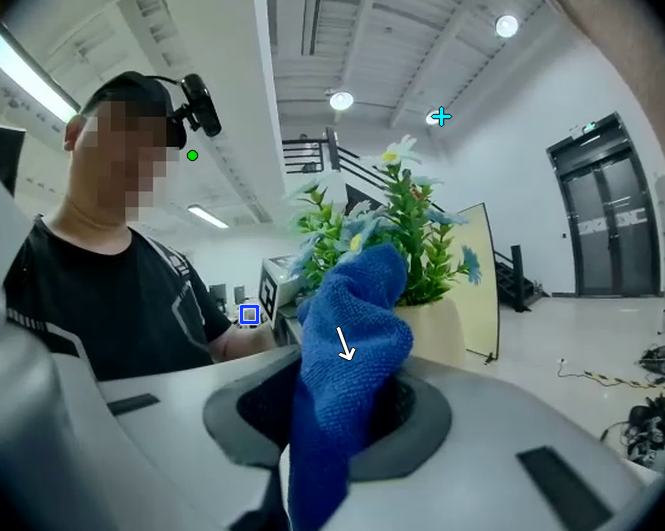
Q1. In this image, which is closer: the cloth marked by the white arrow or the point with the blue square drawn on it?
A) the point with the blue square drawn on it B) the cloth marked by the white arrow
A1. B

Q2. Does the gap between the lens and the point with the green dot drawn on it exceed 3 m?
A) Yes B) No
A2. B

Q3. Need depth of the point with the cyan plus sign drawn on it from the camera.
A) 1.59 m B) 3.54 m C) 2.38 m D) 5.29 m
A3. B

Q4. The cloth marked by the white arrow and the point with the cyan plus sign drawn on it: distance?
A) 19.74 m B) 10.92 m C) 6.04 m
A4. C

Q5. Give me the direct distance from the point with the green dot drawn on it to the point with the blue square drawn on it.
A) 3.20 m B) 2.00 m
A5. A

